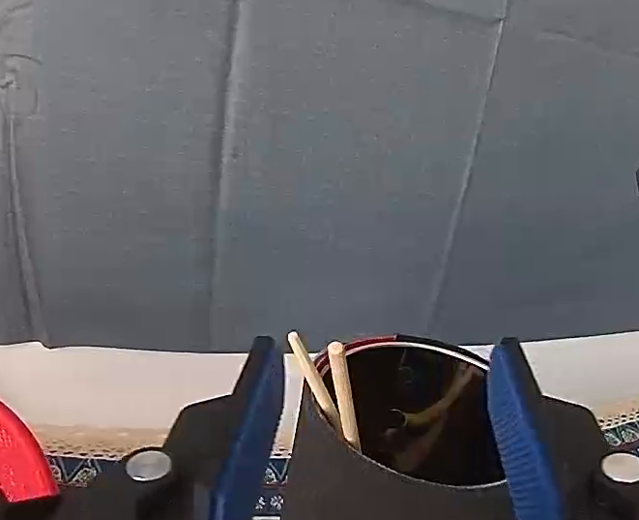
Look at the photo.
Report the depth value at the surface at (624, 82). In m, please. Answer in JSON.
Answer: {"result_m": 0.485}
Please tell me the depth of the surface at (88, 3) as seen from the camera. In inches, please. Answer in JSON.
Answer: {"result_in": 14.1}
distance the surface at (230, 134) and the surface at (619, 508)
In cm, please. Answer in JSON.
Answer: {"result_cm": 38.9}
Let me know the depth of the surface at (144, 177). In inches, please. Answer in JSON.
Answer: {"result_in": 16.7}
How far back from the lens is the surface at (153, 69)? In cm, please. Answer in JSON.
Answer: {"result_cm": 38.9}
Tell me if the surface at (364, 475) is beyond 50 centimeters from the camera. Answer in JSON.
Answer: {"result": false}
